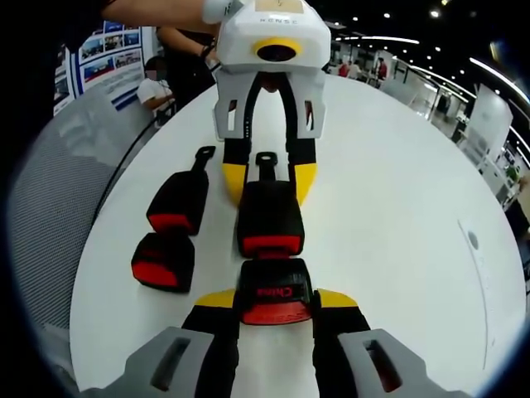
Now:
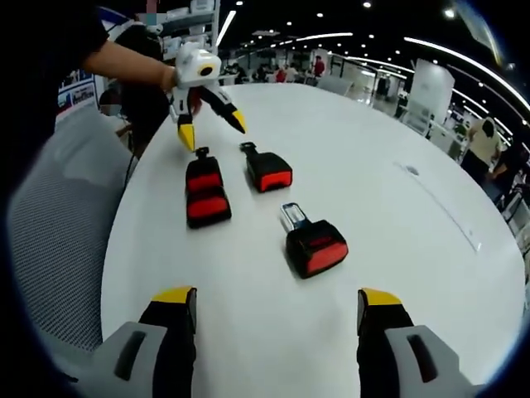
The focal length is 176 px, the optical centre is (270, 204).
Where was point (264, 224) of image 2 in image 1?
hidden
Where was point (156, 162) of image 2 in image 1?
[154, 158]
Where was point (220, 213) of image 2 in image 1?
[168, 287]
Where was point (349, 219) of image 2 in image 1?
hidden
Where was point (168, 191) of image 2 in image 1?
[144, 208]
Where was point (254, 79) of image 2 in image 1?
hidden
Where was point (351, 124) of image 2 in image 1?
[415, 147]
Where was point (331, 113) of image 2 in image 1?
[393, 125]
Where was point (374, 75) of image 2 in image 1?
[436, 90]
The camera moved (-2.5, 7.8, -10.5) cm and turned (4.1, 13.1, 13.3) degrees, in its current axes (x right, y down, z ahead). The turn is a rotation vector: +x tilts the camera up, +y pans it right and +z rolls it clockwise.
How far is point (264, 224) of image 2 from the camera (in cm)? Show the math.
Same point in image 1: hidden, so can't triangulate
Estimated depth ~ 20.2 cm
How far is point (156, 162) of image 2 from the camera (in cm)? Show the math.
Same point in image 1: (154, 158)
Lens distortion: too large to triangulate
Estimated depth ~ 30.3 cm
